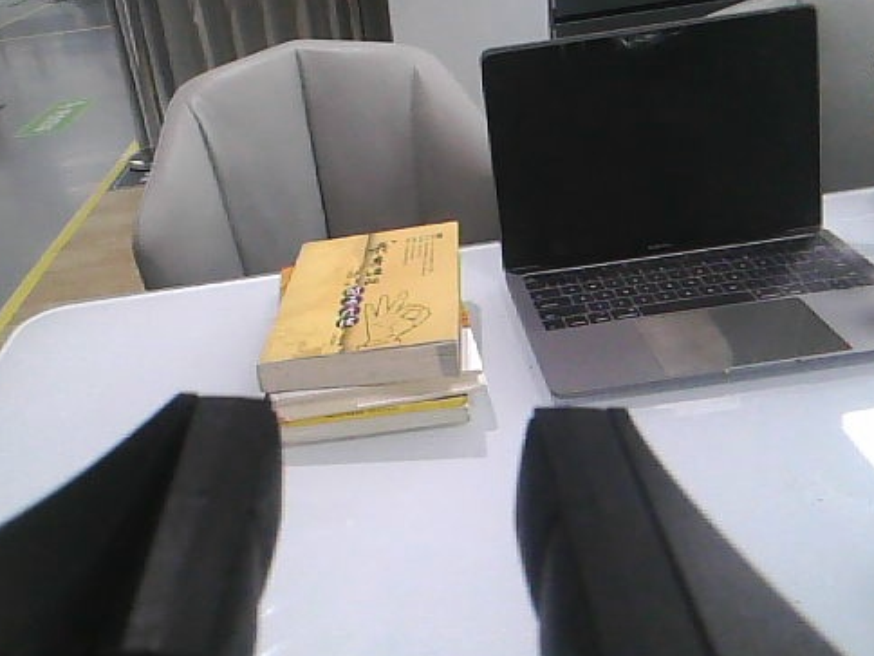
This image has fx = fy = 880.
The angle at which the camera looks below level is 29°.
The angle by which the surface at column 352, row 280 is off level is 3°.
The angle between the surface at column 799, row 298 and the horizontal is 1°.
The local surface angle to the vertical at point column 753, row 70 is 10°.
